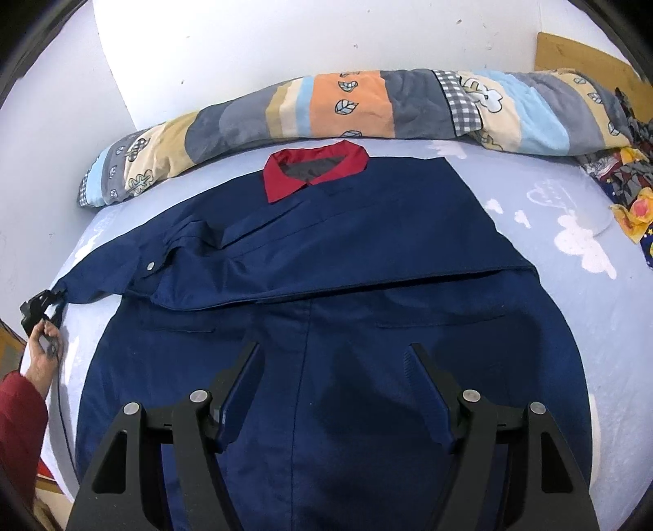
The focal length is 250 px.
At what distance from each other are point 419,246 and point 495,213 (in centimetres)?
14.4

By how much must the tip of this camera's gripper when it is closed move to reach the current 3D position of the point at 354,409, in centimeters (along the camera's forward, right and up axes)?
(3.5, 1.7, -5.7)

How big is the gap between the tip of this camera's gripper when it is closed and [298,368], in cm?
7.8

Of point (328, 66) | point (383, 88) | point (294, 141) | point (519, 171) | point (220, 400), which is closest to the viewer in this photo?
point (220, 400)

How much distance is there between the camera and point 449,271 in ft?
0.722

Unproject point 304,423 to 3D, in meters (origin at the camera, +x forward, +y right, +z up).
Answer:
(0.163, -0.018, -0.105)

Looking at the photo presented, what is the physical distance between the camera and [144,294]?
0.276m

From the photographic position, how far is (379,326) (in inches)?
8.15

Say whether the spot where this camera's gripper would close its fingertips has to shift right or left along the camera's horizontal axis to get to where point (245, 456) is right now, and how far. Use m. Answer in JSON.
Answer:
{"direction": "left", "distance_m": 0.065}

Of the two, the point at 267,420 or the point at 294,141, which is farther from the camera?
the point at 294,141

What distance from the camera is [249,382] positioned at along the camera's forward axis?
0.092 metres

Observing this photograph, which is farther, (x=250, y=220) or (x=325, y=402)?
(x=250, y=220)

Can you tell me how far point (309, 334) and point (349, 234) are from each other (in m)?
0.123

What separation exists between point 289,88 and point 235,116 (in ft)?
0.432

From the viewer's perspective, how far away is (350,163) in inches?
14.13

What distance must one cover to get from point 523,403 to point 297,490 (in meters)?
0.180

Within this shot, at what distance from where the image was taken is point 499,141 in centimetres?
36.1

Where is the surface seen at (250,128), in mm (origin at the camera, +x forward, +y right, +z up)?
(448, -166, 318)

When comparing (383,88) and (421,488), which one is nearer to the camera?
(421,488)

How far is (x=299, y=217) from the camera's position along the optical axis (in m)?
0.316

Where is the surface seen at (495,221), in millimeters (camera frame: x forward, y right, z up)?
(270, 214, 75)

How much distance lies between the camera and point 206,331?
232 millimetres

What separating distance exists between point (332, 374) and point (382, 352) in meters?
0.043

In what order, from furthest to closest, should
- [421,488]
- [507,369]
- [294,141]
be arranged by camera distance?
1. [294,141]
2. [507,369]
3. [421,488]

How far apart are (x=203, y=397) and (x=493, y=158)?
0.528 metres

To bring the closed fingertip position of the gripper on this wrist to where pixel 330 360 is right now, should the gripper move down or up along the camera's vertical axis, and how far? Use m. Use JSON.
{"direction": "down", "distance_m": 0.027}

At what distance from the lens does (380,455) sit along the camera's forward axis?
140 mm
